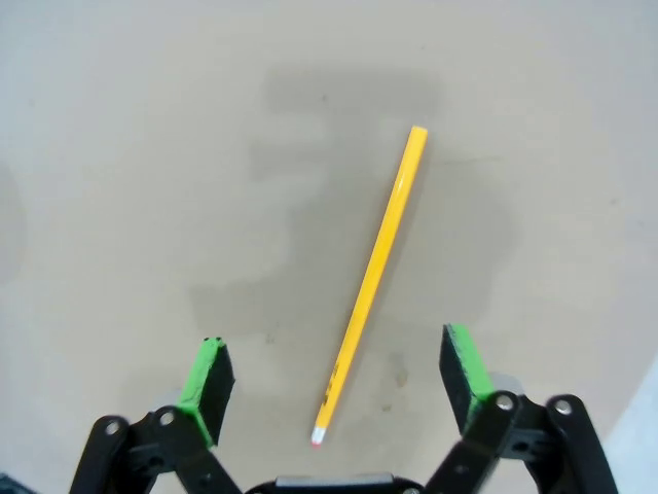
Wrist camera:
the orange pencil at <374, 284> depth (millimeters): 180
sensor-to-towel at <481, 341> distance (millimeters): no towel in this image
sensor-to-spot at pixel <55, 139> distance (millimeters): 156
